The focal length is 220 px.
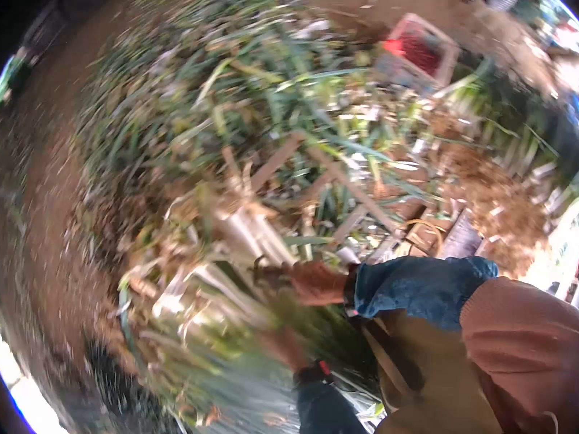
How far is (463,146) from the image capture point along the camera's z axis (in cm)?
88.4

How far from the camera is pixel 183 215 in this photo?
57.7cm

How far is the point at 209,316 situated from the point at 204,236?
0.228 m

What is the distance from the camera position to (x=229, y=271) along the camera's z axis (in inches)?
23.28

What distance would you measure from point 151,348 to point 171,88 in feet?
3.624

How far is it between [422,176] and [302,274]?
95.9 cm

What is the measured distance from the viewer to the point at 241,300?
55.9 centimetres

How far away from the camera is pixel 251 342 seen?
21.28 inches

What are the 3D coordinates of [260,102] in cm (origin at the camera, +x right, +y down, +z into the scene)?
(-13.7, -51.5, 90.8)

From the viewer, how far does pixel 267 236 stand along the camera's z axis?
25.09 inches

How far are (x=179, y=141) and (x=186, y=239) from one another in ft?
1.735

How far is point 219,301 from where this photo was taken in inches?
22.27

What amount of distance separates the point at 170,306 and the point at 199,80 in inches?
38.07

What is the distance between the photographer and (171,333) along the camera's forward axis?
54.6 centimetres

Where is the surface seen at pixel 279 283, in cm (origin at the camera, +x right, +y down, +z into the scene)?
(-2.4, 14.5, 47.4)

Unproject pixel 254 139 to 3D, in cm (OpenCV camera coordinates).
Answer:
(-15.9, -34.5, 94.8)

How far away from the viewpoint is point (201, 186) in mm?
641

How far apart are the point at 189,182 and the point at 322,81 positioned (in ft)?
2.445
